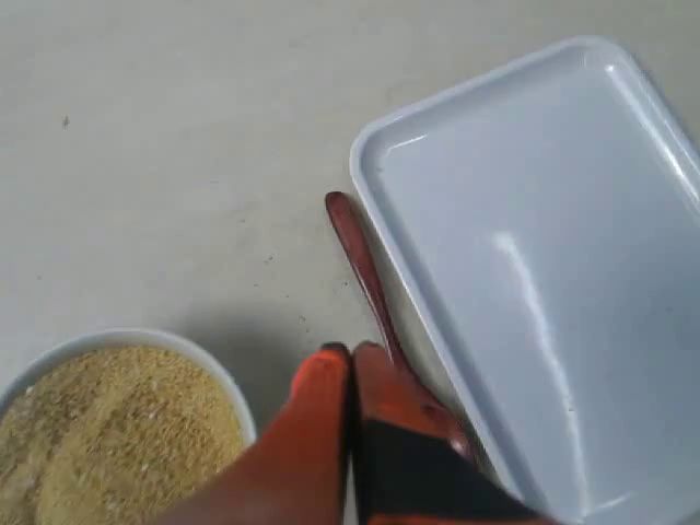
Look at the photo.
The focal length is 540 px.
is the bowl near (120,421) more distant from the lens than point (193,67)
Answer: no
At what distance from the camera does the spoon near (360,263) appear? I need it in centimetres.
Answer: about 30.0 centimetres
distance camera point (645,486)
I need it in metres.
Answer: about 0.280 metres
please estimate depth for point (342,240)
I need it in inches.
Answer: about 12.0 inches
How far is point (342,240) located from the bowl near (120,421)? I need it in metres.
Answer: about 0.142 metres
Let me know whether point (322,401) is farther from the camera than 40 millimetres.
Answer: yes
